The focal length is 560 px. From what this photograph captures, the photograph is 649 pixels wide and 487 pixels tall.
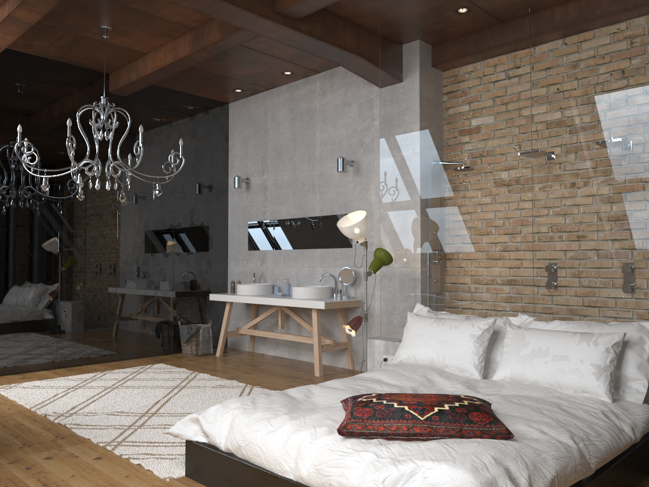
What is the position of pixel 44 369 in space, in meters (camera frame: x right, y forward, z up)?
(-2.98, 5.99, -1.34)

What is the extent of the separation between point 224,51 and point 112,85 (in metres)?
1.95

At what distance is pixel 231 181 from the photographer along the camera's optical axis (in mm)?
7718

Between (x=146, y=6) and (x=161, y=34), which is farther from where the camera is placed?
(x=161, y=34)

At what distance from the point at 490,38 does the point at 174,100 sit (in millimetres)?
4293

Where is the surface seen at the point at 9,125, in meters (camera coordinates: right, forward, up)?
(-3.25, 5.81, 1.22)

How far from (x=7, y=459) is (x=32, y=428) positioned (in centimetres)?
64

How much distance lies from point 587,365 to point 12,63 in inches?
236

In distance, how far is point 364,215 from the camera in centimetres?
465

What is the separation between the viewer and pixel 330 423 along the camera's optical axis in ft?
8.53

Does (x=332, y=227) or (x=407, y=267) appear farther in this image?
(x=332, y=227)

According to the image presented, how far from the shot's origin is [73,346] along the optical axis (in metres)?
6.21

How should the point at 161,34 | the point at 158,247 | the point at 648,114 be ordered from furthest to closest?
the point at 158,247, the point at 161,34, the point at 648,114

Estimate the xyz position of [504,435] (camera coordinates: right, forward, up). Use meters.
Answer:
(0.75, 2.33, -0.80)

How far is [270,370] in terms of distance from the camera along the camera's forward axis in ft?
19.7

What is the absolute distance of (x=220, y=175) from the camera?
302 inches

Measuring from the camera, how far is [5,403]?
4.59m

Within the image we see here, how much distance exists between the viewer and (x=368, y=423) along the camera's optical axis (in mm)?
2406

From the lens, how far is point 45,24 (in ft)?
17.1

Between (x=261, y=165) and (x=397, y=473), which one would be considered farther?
(x=261, y=165)

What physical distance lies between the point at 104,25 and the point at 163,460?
401 cm

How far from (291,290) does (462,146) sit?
282 centimetres

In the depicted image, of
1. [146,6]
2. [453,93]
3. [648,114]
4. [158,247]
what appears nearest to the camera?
[648,114]
